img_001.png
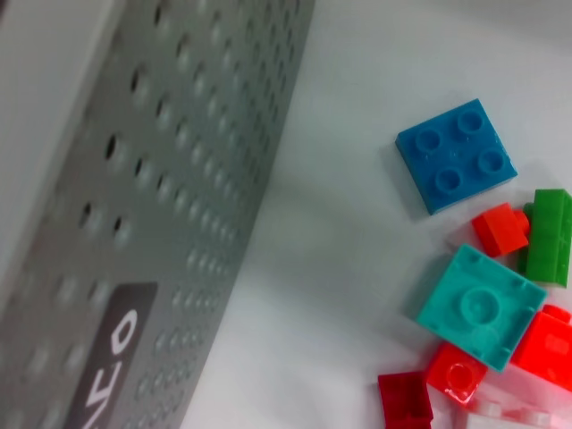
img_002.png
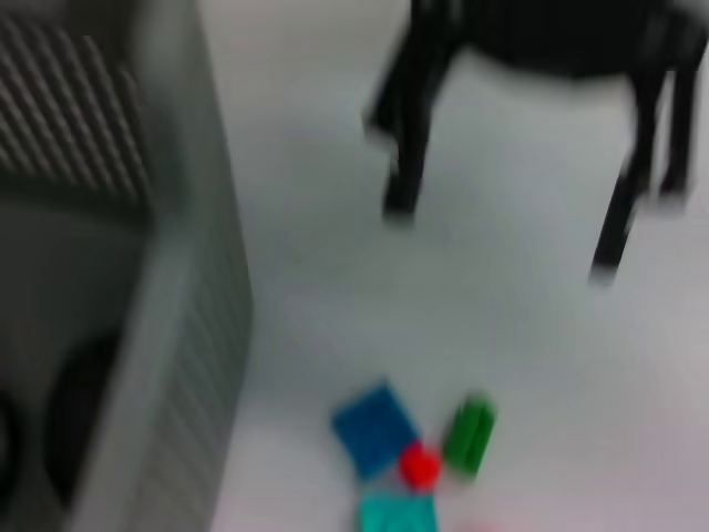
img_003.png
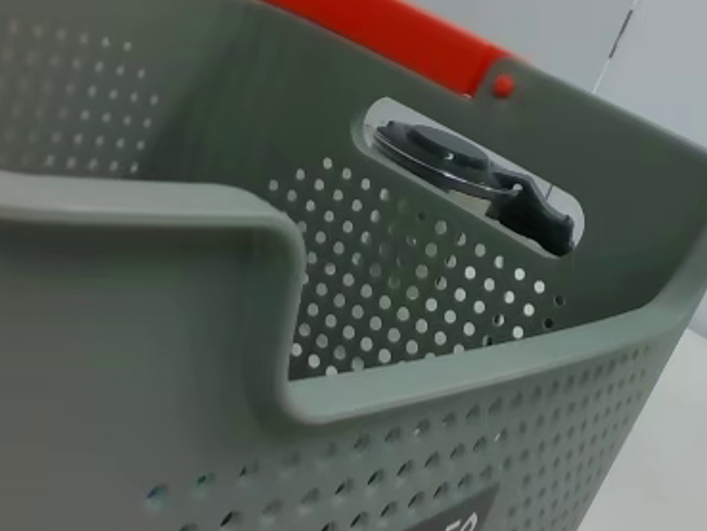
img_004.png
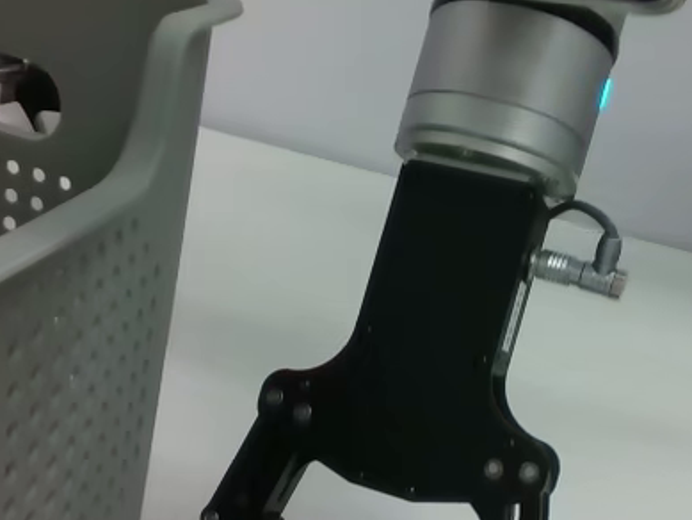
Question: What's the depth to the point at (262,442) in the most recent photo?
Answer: 32.0 centimeters

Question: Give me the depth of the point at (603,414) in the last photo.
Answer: 54.5 centimeters

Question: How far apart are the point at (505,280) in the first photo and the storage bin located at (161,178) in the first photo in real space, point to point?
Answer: 13.3 centimeters

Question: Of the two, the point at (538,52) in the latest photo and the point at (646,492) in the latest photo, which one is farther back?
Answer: the point at (646,492) in the latest photo

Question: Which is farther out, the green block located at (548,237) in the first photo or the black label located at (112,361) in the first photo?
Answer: the green block

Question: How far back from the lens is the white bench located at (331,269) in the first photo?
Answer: 19.7 centimeters

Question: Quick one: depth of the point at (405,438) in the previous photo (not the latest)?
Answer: 23.5 centimeters

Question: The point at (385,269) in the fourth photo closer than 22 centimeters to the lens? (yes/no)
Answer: no

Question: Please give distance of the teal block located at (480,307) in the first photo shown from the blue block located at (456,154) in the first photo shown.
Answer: 5.3 centimeters

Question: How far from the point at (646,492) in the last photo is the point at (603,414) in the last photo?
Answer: 7.0 centimeters

